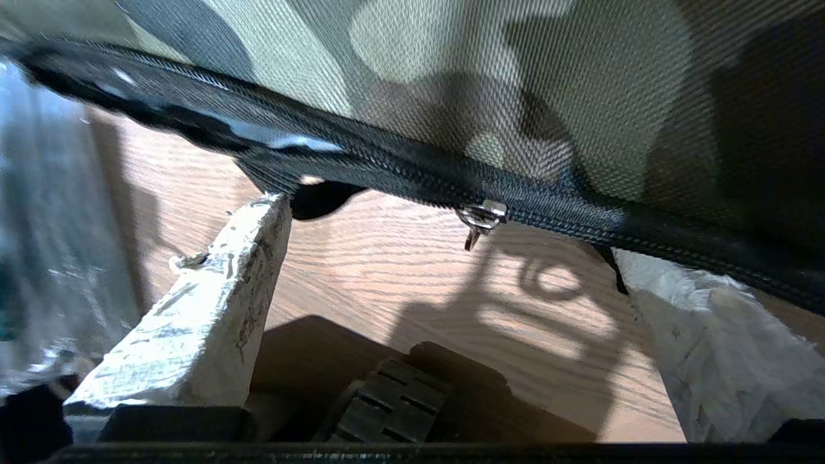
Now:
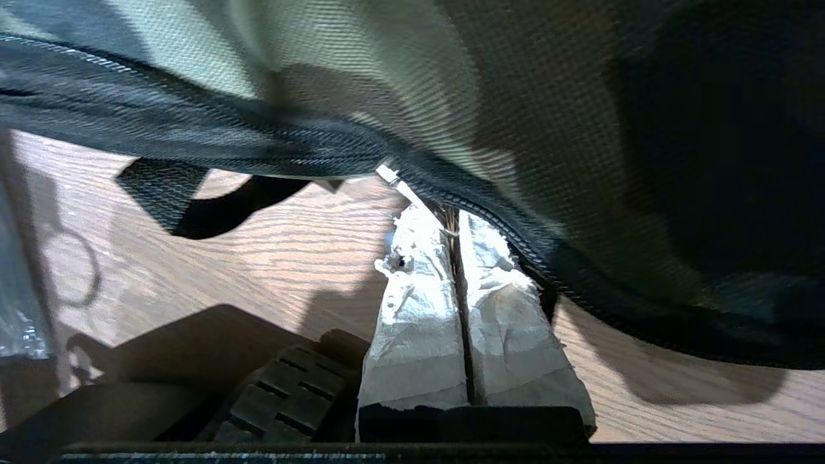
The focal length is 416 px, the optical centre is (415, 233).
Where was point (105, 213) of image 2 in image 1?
[201, 227]
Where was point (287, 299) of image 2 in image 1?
[376, 311]
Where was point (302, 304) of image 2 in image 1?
[392, 316]
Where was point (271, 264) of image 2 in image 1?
[361, 276]
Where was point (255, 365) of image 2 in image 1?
[347, 376]
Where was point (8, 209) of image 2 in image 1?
[115, 224]
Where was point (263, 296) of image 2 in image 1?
[353, 308]
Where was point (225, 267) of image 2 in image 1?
[315, 279]
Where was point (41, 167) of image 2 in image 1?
[146, 186]
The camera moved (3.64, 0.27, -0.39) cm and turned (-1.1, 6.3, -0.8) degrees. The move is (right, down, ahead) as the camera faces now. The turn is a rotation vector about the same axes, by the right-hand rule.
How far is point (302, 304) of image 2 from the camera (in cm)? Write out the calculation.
Match in image 1: (392, 316)
Lens distortion: small
With the camera's turn undone = (392, 316) rotated by (1.1, -6.3, 0.8) degrees = (345, 308)
Disparity in x = 345 - 302 = 43 px
Pixels from centre = 345 - 415 = -70 px
Depth = (focal length * move right - pixels from centre * move ahead) / disparity = (416 * 3.64 - (-70) * (-0.39)) / 43 = (1514.24 - 27.3) / 43 = 1486.94 / 43 = 34.6 cm
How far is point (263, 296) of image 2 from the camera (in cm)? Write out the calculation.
Match in image 1: (353, 308)
Lens distortion: small
With the camera's turn undone = (353, 308) rotated by (1.1, -6.3, 0.8) degrees = (305, 300)
Disparity in x = 305 - 263 = 42 px
Pixels from centre = 305 - 415 = -110 px
Depth = (focal length * move right - pixels from centre * move ahead) / disparity = (416 * 3.64 - (-110) * (-0.39)) / 42 = (1514.24 - 42.9) / 42 = 1471.34 / 42 = 35.0 cm
